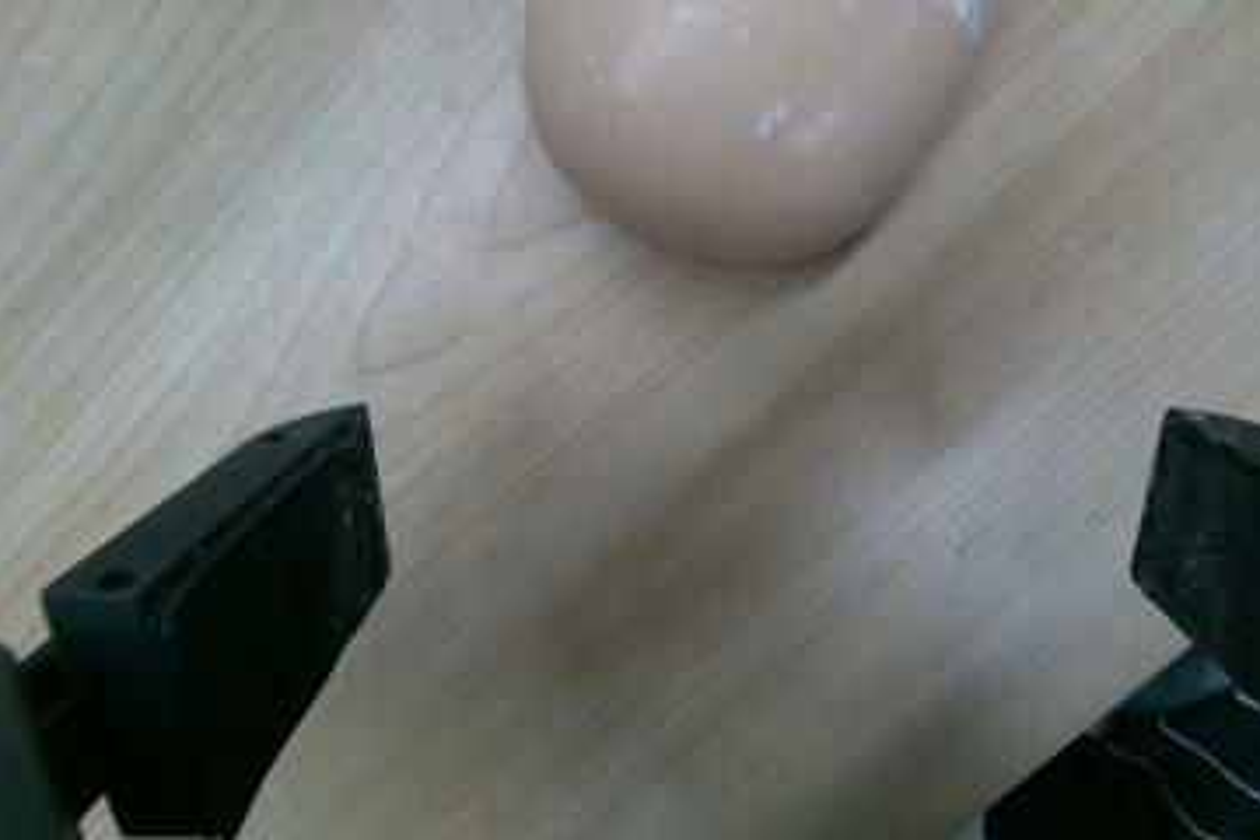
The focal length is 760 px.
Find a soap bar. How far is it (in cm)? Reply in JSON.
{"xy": [743, 120], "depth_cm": 8.9}
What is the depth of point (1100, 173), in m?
0.116
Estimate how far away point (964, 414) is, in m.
0.122
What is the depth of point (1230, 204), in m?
0.117
